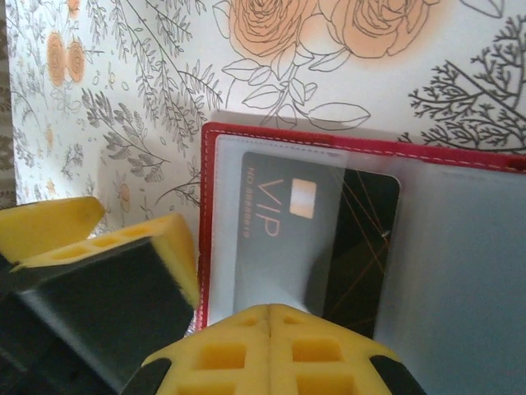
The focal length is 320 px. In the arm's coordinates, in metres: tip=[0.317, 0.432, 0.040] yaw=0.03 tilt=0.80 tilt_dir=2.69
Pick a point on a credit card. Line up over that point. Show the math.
Credit card: pixel (283, 230)
Going straight down, the gripper lands at: (307, 298)
Gap right in the image: about -0.008 m
Gap up in the image: about 0.022 m
Image right, in the arm's axes = (cos(yaw), sin(yaw)) = (cos(0.03), sin(0.03)) = (1.000, 0.030)
Image up, in the arm's axes = (-sin(yaw), cos(yaw)) = (-0.030, 1.000)
Move = gap right * image right + gap up * image up = -0.008 * (1.000, 0.030) + 0.022 * (-0.030, 1.000) = (-0.009, 0.022) m
Target = tip + move = (0.317, 0.432) + (-0.009, 0.022) = (0.308, 0.454) m
Distance to move = sqrt((-0.009)^2 + 0.022^2) = 0.024 m
Lined up already (within 0.02 m)? 0.024 >= 0.02, so no
